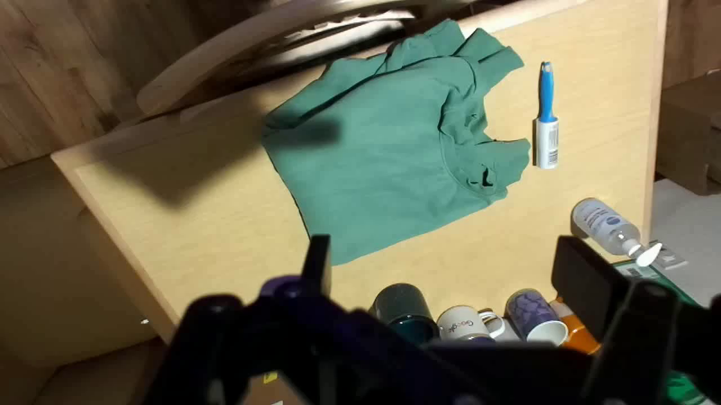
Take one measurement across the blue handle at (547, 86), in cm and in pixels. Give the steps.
Real span ≈ 8.7 cm
Edge pixels: (547, 62), (547, 122)
Span in the image = 122 - 62 = 60 px
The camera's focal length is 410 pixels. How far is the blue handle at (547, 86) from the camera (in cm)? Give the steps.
Distance = focal length * real span / span in the image = 410 * 8.7 / 60 = 59.4 cm
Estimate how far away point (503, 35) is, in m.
0.578
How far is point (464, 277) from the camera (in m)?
0.765
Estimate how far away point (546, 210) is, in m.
0.720
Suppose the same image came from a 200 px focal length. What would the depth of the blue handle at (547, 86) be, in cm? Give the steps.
Distance = focal length * real span / span in the image = 200 * 8.7 / 60 = 29.0 cm
